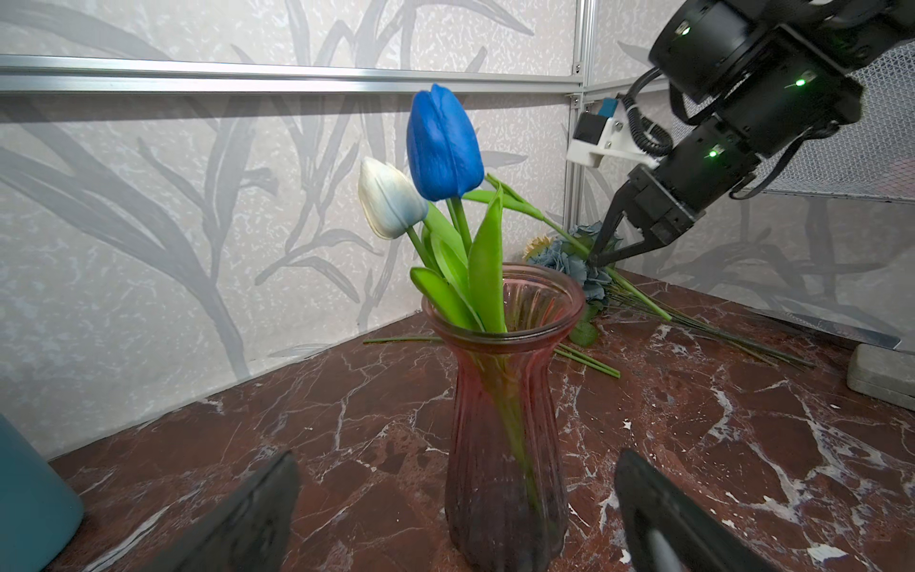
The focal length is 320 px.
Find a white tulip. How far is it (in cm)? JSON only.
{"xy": [388, 203], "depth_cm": 17.6}
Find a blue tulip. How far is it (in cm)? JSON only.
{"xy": [442, 144], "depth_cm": 12.0}
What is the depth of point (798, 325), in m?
0.512
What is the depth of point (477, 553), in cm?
24.2
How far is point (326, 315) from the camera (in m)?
0.587
